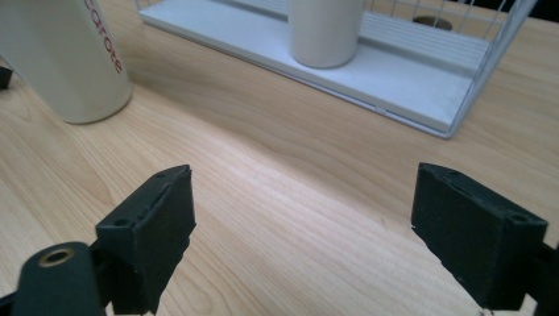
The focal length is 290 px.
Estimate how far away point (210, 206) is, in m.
0.195
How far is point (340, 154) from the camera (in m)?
0.221
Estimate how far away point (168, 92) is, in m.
0.278
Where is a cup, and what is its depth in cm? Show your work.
Position in the image: (324, 20)
Edge pixels: (290, 34), (357, 34)
Size in pixels = 357 - 290 = 67 px
Physical size ≈ 5.9 cm
Depth = focal length · physical size / size in pixels = 290 · 5.9 / 67 = 25.5 cm
